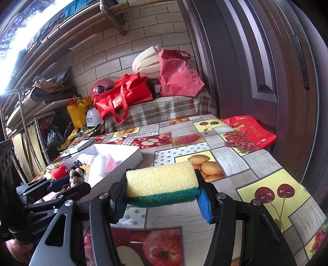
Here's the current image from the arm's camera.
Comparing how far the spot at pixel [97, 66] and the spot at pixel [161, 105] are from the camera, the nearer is the spot at pixel [161, 105].
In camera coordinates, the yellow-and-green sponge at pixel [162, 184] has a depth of 3.8 in.
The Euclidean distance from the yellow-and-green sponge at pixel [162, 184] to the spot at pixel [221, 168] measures 7.8 in.
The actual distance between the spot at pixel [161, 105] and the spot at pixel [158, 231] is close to 27.6 in.
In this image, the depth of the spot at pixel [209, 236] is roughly 4.8 in.
